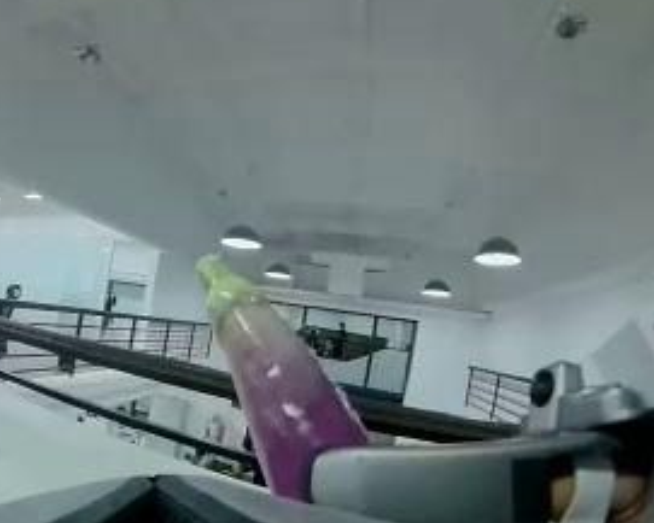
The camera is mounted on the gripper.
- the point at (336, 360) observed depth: 920 centimetres.
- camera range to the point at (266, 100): 419 centimetres.
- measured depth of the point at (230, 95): 405 centimetres.
